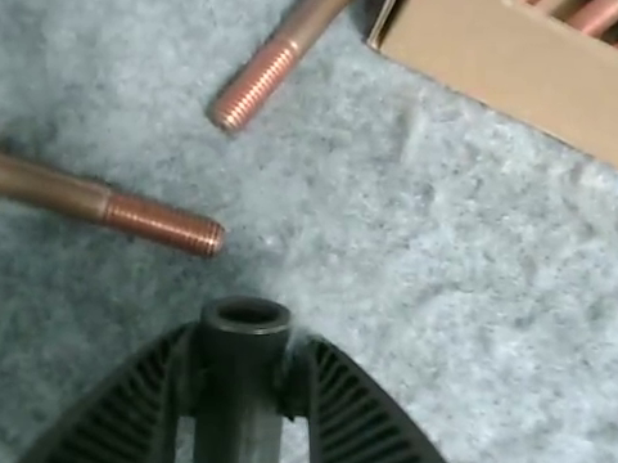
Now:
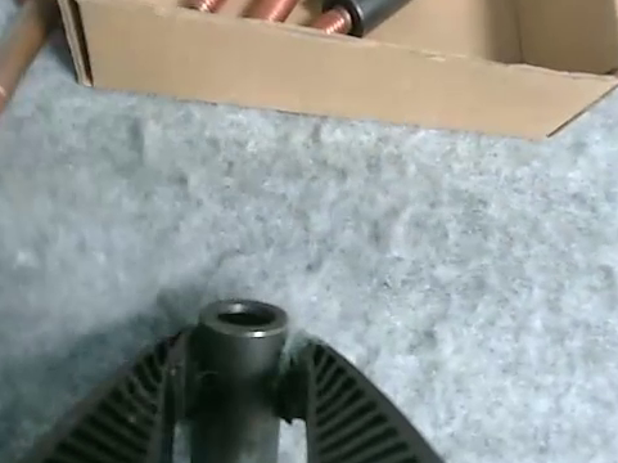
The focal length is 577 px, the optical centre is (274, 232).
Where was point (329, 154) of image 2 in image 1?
[582, 202]
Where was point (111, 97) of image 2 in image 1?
[389, 67]
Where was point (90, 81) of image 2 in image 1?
[378, 44]
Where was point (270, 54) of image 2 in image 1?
[588, 80]
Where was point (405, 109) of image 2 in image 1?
out of view
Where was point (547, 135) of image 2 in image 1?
out of view
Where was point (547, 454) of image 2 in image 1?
out of view
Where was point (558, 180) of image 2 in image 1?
out of view
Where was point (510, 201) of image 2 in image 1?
out of view
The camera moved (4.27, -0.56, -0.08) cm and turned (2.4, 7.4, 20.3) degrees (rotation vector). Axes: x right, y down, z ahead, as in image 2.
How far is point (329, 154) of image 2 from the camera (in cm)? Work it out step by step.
Same point in image 1: (582, 202)
Lens distortion: small
With the camera's turn undone = (582, 202) rotated by (-2.4, -7.4, -20.3) degrees = (469, 141)
Shift in x = 469 - 329 = 140 px
Pixels from centre = 469 - 274 = 195 px
Depth = (focal length * move right - pixels from centre * move ahead) / shift = (577 * 4.27 - 195 * (-0.08)) / 140 = (2463.79 - (-15.6)) / 140 = 2479.39 / 140 = 17.7 cm
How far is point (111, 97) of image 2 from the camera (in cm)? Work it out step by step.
Same point in image 1: (389, 67)
Lens distortion: small
With the camera's turn undone = (389, 67) rotated by (-2.4, -7.4, -20.3) degrees = (255, 78)
Shift in x = 255 - 111 = 144 px
Pixels from centre = 255 - 274 = -19 px
Depth = (focal length * move right - pixels from centre * move ahead) / shift = (577 * 4.27 - (-19) * (-0.08)) / 144 = (2463.79 - 1.52) / 144 = 2462.27 / 144 = 17.1 cm
